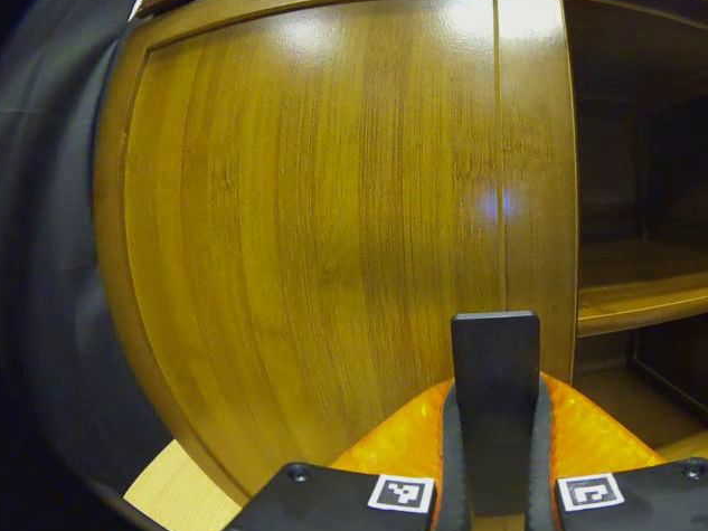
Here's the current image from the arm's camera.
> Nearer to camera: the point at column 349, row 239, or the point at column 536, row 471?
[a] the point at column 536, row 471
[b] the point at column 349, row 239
a
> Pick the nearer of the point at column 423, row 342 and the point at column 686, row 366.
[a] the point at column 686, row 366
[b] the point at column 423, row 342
b
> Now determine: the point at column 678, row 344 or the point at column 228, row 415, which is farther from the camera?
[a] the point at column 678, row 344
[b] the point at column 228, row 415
a
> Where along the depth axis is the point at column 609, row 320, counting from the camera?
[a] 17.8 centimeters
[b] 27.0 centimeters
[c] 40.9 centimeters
a
